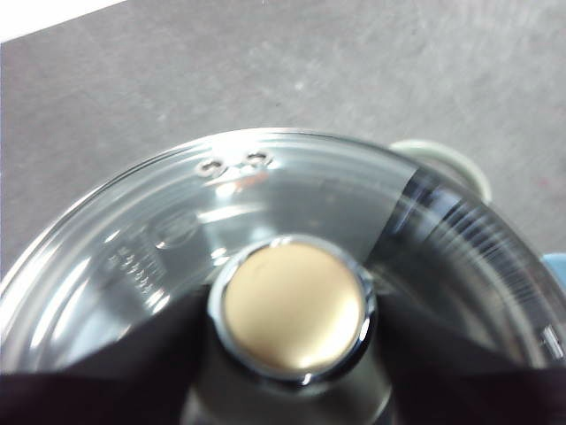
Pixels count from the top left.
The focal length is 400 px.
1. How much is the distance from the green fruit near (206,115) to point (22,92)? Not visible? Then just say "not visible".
not visible
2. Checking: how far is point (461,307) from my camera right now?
15.3 cm.
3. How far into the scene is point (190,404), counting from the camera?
11.1 cm.
